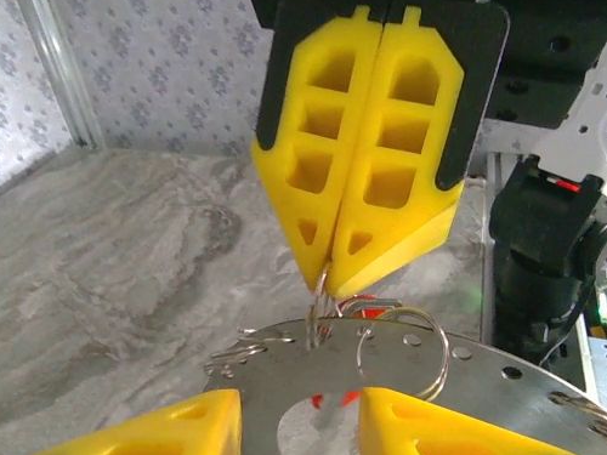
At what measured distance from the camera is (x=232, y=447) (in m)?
0.082

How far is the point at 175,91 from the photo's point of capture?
823mm

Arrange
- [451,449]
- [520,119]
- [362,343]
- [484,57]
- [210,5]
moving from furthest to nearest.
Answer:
[210,5] > [520,119] > [362,343] > [484,57] > [451,449]

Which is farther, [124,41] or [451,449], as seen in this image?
[124,41]

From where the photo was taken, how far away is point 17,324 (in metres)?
0.496

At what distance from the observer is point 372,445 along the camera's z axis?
0.078 m

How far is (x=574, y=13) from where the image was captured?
12.1cm

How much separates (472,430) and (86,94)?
959 mm

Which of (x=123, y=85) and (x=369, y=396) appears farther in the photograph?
(x=123, y=85)

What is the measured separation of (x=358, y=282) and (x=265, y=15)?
0.289 feet

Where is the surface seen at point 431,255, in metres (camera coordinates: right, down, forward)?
(0.143, 0.031, 0.537)

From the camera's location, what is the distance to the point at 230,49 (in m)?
0.748

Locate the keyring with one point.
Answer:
[467, 364]

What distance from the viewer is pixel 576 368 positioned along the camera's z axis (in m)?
0.402

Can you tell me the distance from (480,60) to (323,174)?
4.2 cm

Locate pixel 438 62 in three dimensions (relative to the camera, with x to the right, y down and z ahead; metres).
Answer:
(0.029, -0.036, 0.104)

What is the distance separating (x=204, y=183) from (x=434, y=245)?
616mm

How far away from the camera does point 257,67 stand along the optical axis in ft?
2.466
